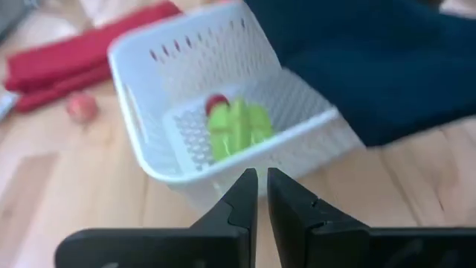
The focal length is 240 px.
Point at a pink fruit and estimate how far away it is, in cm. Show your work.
Pixel: (82, 105)
Opposite edges: (82, 92), (82, 123)
Span in pixels = 123 - 92 = 31 px
Real span ≈ 3.3 cm
Distance from the camera = focal length × real span / span in pixels = 240 × 3.3 / 31 = 25.5 cm
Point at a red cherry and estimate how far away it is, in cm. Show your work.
Pixel: (217, 97)
Opposite edges: (205, 108), (225, 97)
Span in pixels = √((225 - 205)² + (108 - 97)²) = 23 px
Real span ≈ 2.3 cm
Distance from the camera = focal length × real span / span in pixels = 240 × 2.3 / 23 = 24.0 cm
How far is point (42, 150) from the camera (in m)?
0.241
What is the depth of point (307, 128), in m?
0.134
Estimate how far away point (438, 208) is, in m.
0.174
